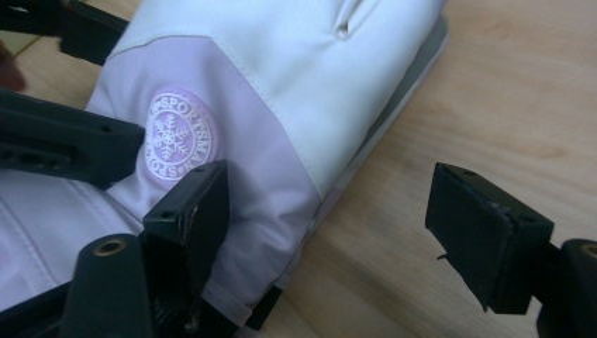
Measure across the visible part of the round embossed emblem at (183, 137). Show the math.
Real size ≈ 2.1 cm
Endpoints: (145, 137), (216, 137)
Size in pixels = 216 − 145 = 71 px
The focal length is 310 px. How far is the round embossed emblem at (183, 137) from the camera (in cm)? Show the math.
Distance = focal length × real size ÷ size in pixels = 310 × 2.1 ÷ 71 = 9.2 cm
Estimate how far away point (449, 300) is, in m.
0.111
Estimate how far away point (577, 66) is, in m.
0.144
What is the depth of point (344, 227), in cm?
12.9
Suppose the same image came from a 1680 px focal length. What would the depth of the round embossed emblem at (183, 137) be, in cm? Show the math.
Distance = focal length × real size ÷ size in pixels = 1680 × 2.1 ÷ 71 = 49.7 cm
